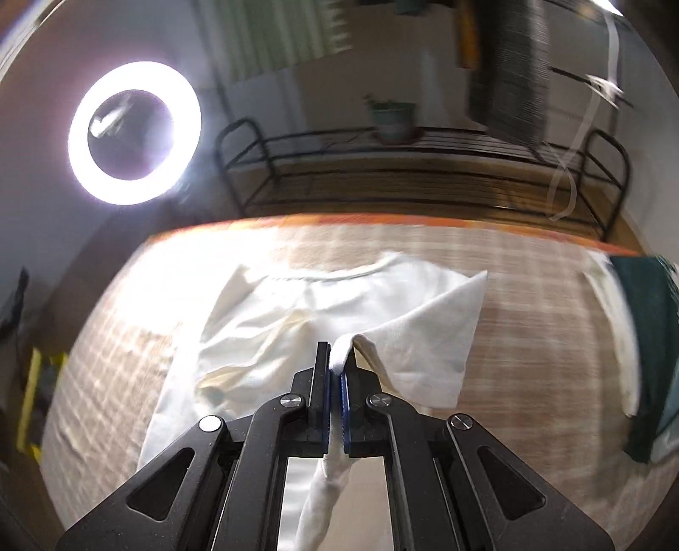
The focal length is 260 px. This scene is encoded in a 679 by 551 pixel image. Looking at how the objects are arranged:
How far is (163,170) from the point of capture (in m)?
0.342

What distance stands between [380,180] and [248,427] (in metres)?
1.000

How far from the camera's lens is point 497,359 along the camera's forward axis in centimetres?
17.0

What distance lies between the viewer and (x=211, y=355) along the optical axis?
216mm

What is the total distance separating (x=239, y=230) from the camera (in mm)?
363

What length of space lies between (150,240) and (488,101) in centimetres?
83.5

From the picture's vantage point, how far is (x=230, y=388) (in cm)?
18.0

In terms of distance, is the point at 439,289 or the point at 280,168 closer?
the point at 439,289

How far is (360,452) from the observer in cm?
6.4

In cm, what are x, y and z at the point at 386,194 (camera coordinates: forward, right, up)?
(88.0, 18.1, 31.0)

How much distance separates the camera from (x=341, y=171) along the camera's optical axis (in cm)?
105.5

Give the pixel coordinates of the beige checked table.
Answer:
(531, 339)

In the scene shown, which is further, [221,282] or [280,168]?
[280,168]

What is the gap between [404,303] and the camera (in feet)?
0.692

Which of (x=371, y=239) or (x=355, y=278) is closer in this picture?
(x=355, y=278)

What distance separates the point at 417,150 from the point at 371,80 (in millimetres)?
513

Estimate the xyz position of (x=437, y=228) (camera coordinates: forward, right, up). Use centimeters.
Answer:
(28.1, 11.7, 6.1)

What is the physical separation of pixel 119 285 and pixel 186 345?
28.7cm
